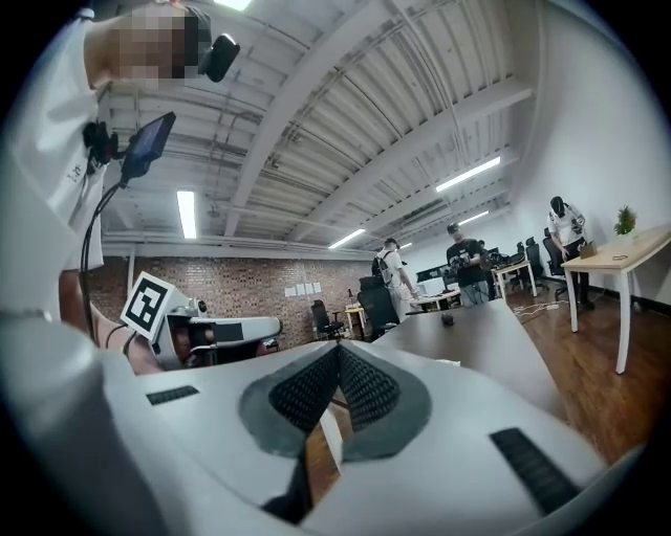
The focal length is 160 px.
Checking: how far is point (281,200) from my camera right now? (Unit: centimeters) 275.8
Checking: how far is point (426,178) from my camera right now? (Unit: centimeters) 276.1
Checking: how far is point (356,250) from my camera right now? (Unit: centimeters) 542.3
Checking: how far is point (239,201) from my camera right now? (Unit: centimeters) 196.9
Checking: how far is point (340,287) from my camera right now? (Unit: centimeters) 518.9
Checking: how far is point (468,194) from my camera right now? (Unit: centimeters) 344.3
